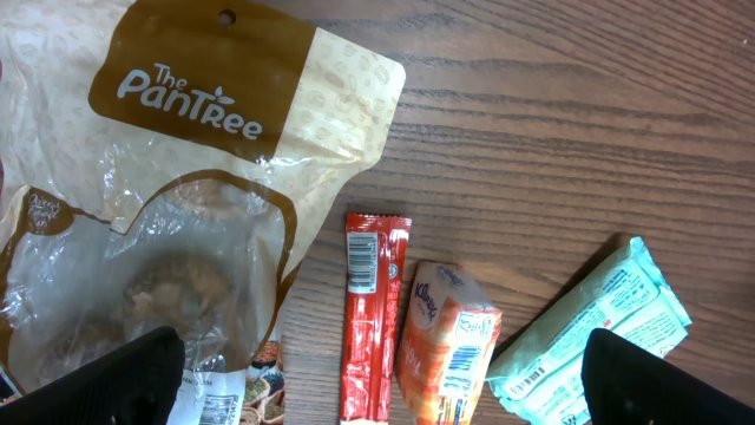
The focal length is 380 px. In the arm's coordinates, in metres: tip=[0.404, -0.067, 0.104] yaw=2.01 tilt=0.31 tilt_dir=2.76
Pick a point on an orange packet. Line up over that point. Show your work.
Orange packet: at (452, 326)
Spot straight below the gripper: (328, 228)
Offset right in the image ≈ 0.050 m
Offset up in the image ≈ -0.033 m
Image right, in the arm's axes = (cos(yaw), sin(yaw)) = (cos(2.01), sin(2.01)) = (-0.425, 0.905)
Image up, in the arm's axes = (-sin(yaw), cos(yaw)) = (-0.905, -0.425)
Move = offset right · image right + offset up · image up = 0.050 · (-0.425, 0.905) + (-0.033) · (-0.905, -0.425) = (0.009, 0.059) m
New position = tip + move = (0.404, -0.067) + (0.009, 0.059) = (0.413, -0.008) m
Length of the move = √(0.009² + 0.059²) = 0.060 m
Lined up already (within 0.02 m)? 0.060 ≥ 0.02, so no
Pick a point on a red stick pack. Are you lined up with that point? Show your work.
Red stick pack: at (375, 234)
Spot straight below the gripper: (328, 228)
Offset right in the image ≈ 0.024 m
Offset up in the image ≈ -0.001 m
Image right, in the arm's axes = (cos(yaw), sin(yaw)) = (cos(2.01), sin(2.01)) = (-0.425, 0.905)
Image up, in the arm's axes = (-sin(yaw), cos(yaw)) = (-0.905, -0.425)
Move = offset right · image right + offset up · image up = 0.024 · (-0.425, 0.905) + (-0.001) · (-0.905, -0.425) = (-0.009, 0.022) m
New position = tip + move = (0.404, -0.067) + (-0.009, 0.022) = (0.395, -0.045) m
Length of the move = √((-0.009)² + 0.022²) = 0.024 m
Lined up (within 0.02 m)? 0.024 ≥ 0.02, so no
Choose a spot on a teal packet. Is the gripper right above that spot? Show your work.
Teal packet: at (622, 301)
Spot straight below the gripper: (328, 228)
Offset right in the image ≈ 0.170 m
Offset up in the image ≈ -0.047 m
Image right, in the arm's axes = (cos(yaw), sin(yaw)) = (cos(2.01), sin(2.01)) = (-0.425, 0.905)
Image up, in the arm's axes = (-sin(yaw), cos(yaw)) = (-0.905, -0.425)
Move = offset right · image right + offset up · image up = 0.170 · (-0.425, 0.905) + (-0.047) · (-0.905, -0.425) = (-0.030, 0.174) m
New position = tip + move = (0.404, -0.067) + (-0.030, 0.174) = (0.374, 0.107) m
Length of the move = √((-0.030)² + 0.174²) = 0.177 m
Lined up (within 0.02 m)? 0.177 ≥ 0.02, so no
